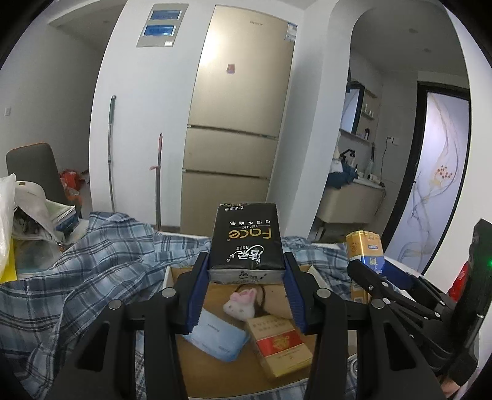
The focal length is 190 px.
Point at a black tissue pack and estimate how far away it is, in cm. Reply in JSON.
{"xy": [246, 243], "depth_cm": 11.5}
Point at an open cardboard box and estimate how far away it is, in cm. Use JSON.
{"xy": [215, 363], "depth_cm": 15.8}
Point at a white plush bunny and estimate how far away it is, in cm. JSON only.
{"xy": [241, 303], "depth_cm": 22.5}
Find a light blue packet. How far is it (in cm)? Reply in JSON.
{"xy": [215, 337], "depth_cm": 17.2}
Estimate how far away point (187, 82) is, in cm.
117.5
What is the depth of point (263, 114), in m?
0.958
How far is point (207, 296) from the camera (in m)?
0.255
